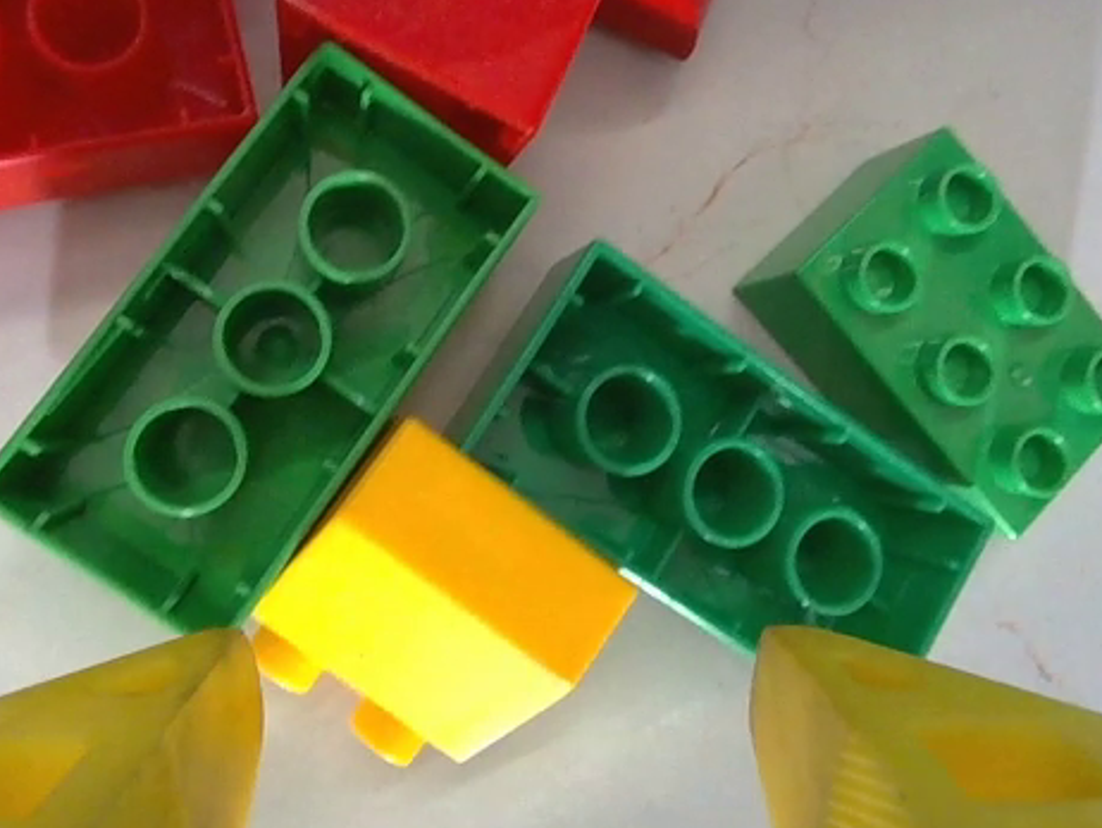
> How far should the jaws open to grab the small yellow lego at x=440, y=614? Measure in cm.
3.1cm
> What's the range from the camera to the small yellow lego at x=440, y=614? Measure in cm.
9.9cm
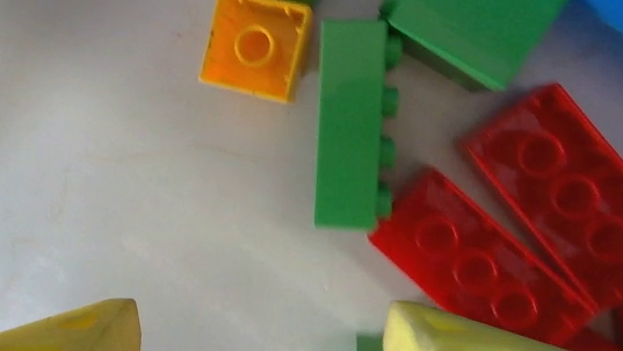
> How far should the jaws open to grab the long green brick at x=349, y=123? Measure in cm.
1.9cm
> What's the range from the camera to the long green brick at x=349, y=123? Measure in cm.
13.9cm
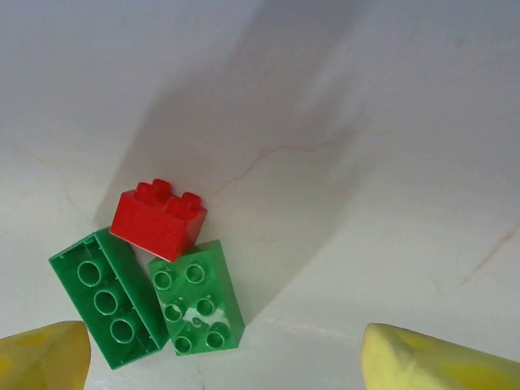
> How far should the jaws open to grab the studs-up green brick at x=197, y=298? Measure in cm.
3.5cm
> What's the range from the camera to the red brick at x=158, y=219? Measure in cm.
15.1cm
